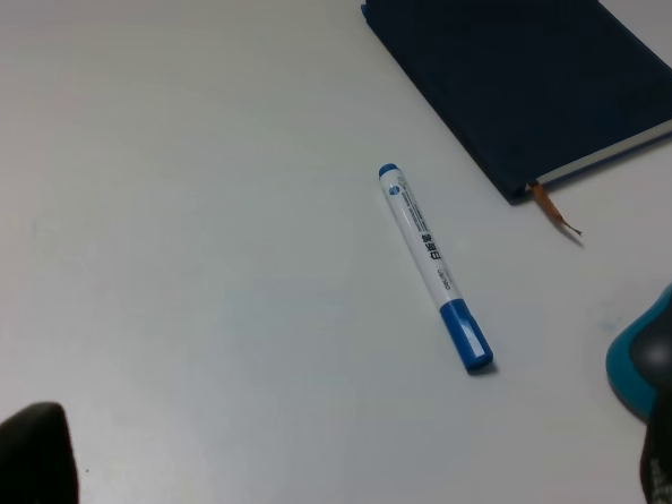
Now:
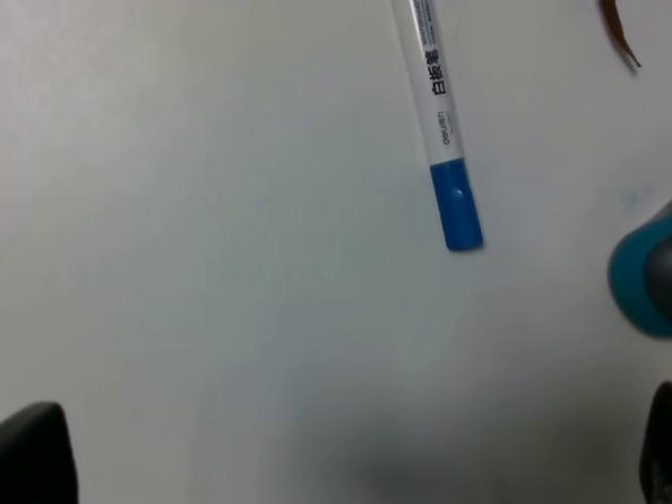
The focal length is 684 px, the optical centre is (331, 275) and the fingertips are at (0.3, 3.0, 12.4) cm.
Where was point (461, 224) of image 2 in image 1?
[472, 344]
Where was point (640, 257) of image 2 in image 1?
[627, 346]
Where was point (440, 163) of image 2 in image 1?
[445, 303]
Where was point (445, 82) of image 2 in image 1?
[438, 252]
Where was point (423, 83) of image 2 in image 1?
[423, 253]
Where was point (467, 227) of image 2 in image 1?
[478, 346]
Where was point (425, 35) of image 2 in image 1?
[420, 226]
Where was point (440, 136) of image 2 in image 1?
[442, 284]
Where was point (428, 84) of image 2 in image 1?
[426, 253]
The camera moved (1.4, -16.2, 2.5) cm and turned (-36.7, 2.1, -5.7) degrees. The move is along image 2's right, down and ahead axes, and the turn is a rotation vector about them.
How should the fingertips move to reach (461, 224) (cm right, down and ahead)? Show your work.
In image 1: (472, 344)
Lens distortion: small
Corrected for the turn = (472, 344) rotated by (36.7, -2.1, 5.7) degrees = (480, -117)
Disparity in y = -117 - 224 = -341 px
Pixels from centre = -117 - 275 = -392 px
Depth = (focal length · move down - pixels from centre · move ahead) / disparity = (684 · (-16.2) - (-392) · 2.5) / (-341) = (-11080.8 - (-980)) / (-341) = -10100.8 / (-341) = 29.6 cm
Right of the camera = (x - centre x) · depth / focal length = (461 - 331) · 29.6 / 684 = 5.6 cm
Down from the camera = (y - centre y) · depth / focal length = (224 - 275) · 29.6 / 684 = -2.2 cm
Offset = (right, down, depth) - fingertips = (5.6, -2.2, 29.6) - (0.3, 3.0, 12.4) = (5.3, -5.2, 17.2) cm
Between the fingers? no
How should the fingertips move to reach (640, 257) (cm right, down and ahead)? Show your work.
In image 1: (627, 346)
Lens distortion: small
Corrected for the turn = (627, 346) rotated by (36.7, -2.1, 5.7) degrees = (650, -94)
Disparity in y = -94 - 257 = -351 px
Pixels from centre = -94 - 275 = -369 px
Depth = (focal length · move down - pixels from centre · move ahead) / disparity = (684 · (-16.2) - (-369) · 2.5) / (-351) = (-11080.8 - (-922.5)) / (-351) = -10158.3 / (-351) = 28.9 cm
Right of the camera = (x - centre x) · depth / focal length = (640 - 331) · 28.9 / 684 = 13.1 cm
Down from the camera = (y - centre y) · depth / focal length = (257 - 275) · 28.9 / 684 = -0.8 cm
Offset = (right, down, depth) - fingertips = (13.1, -0.8, 28.9) - (0.3, 3.0, 12.4) = (12.8, -3.8, 16.5) cm
Between the fingers? no
